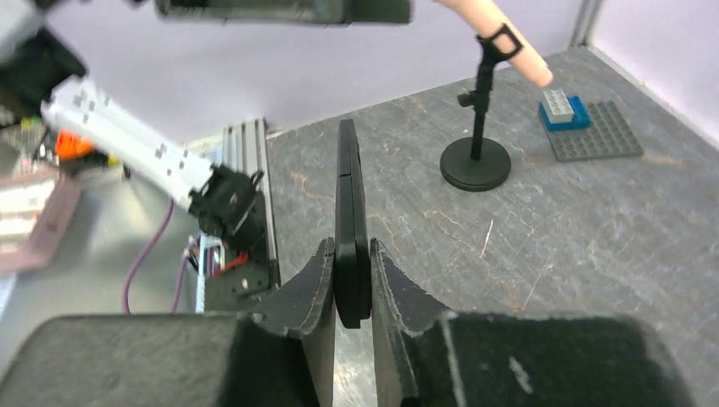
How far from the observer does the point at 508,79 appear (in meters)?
0.75

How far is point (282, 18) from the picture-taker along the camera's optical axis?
15.3 centimetres

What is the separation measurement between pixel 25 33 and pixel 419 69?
2.073ft

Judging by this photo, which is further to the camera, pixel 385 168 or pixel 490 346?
pixel 385 168

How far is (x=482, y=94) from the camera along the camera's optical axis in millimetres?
507

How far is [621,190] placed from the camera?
547mm

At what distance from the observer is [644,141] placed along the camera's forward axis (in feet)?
1.95

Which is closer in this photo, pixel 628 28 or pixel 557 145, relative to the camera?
pixel 557 145

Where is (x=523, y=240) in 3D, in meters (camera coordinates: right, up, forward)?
(0.238, -0.052, 0.524)

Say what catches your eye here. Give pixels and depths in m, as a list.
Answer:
- remote control (349,191): 0.150 m
- blue brick (580,113): 0.612 m
- grey baseplate (593,131): 0.614 m
- black stand (476,161): 0.605 m

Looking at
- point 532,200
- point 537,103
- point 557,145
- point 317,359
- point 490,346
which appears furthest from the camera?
point 537,103

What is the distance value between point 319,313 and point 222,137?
781 millimetres

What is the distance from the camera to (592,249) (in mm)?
499

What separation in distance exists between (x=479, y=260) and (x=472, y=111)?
0.32m

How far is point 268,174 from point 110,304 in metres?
0.33

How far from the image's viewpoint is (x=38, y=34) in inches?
16.18

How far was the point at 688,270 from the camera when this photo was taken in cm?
46.2

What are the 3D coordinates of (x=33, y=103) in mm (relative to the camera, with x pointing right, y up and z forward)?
(-365, 113, 408)
